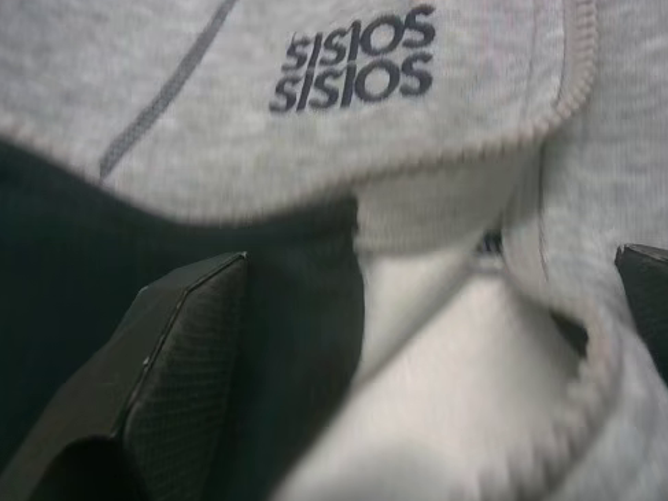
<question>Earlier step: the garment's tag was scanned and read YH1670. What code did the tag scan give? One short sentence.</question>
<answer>The tag scan gave YH1670.</answer>
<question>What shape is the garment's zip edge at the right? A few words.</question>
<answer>Curved, with small teeth</answer>
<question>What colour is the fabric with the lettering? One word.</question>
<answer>Grey</answer>
<question>Let me know the depth of the small dark logo at <353, 63>. Roughly is fine.</question>
<answer>0.12 m</answer>
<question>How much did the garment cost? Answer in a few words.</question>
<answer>Can't tell from the photo.</answer>
